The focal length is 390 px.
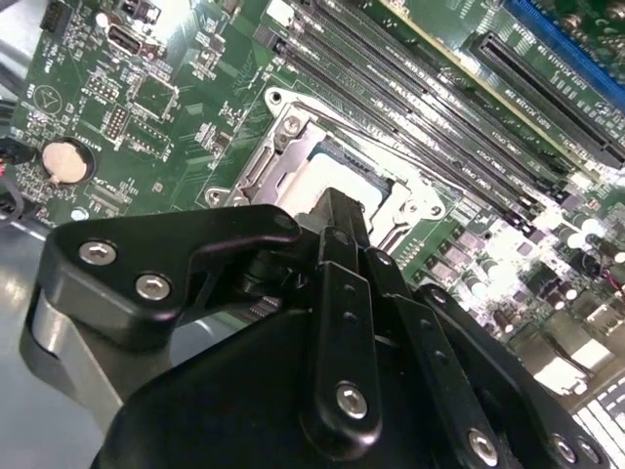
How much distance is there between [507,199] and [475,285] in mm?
48

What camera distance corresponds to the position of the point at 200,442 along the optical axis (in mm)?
54

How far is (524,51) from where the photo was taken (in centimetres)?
16.6

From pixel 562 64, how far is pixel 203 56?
0.516ft

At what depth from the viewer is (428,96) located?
17.1cm

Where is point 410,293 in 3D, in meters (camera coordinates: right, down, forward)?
(0.029, 0.018, 0.114)

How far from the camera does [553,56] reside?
0.167 m

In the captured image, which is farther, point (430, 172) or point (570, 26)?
point (430, 172)

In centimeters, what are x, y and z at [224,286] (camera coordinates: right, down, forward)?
(-2.4, 1.5, 10.5)

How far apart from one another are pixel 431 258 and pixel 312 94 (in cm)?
10.4

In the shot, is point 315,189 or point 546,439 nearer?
point 546,439

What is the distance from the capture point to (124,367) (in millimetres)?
66

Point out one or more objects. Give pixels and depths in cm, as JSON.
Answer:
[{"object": "pale chip", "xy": [322, 175], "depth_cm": 18.0}]

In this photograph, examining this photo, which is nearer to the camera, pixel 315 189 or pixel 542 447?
pixel 542 447

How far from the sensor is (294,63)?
0.166m

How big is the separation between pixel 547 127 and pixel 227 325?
19.2cm

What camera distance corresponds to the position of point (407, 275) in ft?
0.687

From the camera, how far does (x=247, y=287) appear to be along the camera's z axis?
10.7cm
